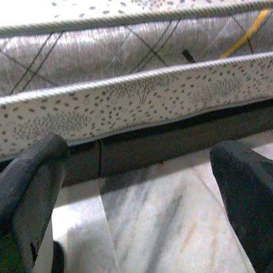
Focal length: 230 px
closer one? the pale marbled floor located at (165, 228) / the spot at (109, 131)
spot at (109, 131)
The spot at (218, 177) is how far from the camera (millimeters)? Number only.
99
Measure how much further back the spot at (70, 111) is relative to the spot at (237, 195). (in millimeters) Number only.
225
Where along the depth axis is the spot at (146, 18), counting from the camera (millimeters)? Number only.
269
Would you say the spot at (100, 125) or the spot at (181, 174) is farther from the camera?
spot at (181, 174)
